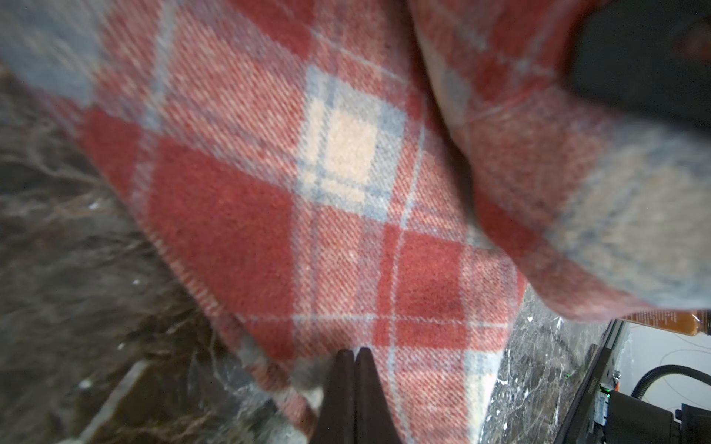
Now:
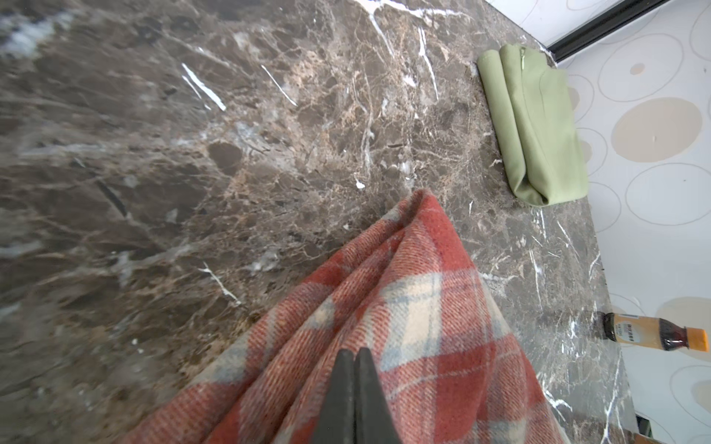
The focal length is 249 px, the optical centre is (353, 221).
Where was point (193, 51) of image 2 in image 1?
out of view
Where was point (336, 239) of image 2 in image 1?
out of view
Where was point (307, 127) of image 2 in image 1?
out of view
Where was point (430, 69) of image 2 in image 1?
out of view
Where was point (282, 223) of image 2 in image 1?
out of view
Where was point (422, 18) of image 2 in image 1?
out of view
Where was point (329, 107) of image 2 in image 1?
out of view
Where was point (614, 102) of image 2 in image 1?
out of view
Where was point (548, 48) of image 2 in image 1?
out of view
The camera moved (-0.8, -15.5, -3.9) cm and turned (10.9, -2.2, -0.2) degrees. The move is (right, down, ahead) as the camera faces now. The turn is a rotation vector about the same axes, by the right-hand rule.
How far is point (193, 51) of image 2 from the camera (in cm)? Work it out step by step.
Match in image 1: out of view, so can't triangulate
Estimated depth ≈ 13.0 cm
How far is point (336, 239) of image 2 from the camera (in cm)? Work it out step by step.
Match in image 1: out of view, so can't triangulate
Estimated depth ≈ 16.1 cm
